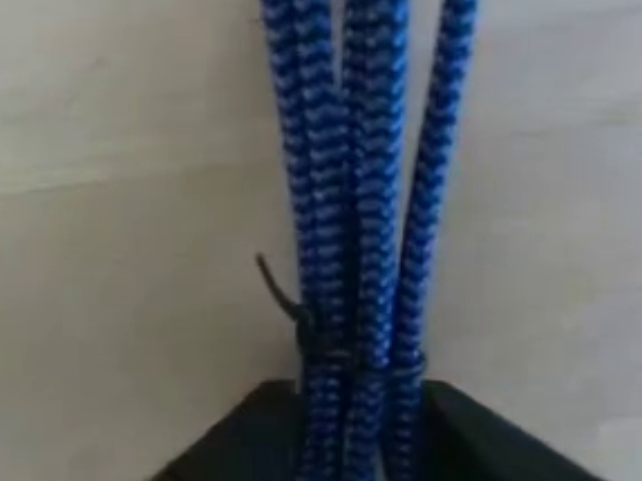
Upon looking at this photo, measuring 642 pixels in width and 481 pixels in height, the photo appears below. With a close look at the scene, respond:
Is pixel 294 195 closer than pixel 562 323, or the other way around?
pixel 294 195

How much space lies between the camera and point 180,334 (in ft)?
0.34

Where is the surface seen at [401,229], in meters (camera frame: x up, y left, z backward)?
(0.001, -0.010, -0.094)

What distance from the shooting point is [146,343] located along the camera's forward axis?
0.10m

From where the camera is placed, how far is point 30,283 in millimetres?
99

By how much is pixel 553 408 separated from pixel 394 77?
0.202 feet

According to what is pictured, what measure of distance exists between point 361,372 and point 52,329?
0.145 ft

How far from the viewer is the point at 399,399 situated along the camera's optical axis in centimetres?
9.5

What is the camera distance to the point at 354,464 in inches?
3.76

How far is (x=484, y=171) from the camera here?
0.10m

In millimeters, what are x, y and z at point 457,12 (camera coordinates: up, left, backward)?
(27, -16, -88)

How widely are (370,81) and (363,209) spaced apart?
0.049 ft

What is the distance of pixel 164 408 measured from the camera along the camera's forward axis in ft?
0.35

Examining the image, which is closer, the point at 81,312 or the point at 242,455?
the point at 242,455

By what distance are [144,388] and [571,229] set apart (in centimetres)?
6.7

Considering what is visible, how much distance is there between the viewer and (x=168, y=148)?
9.7 cm
